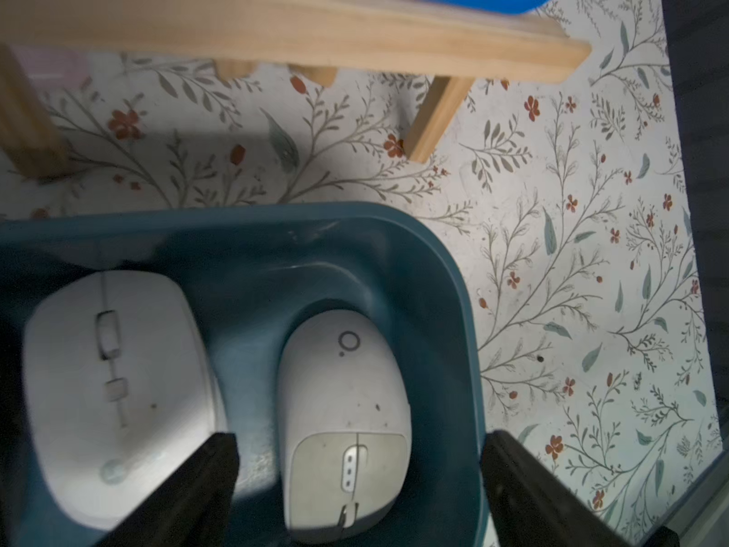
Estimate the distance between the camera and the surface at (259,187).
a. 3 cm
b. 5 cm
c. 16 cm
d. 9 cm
c
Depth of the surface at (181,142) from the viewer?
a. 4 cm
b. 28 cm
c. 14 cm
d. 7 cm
c
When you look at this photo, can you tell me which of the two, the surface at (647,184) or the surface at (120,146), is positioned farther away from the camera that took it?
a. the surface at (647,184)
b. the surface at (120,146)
a
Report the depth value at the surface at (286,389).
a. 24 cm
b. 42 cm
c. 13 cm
c
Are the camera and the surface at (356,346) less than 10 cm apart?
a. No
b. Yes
a
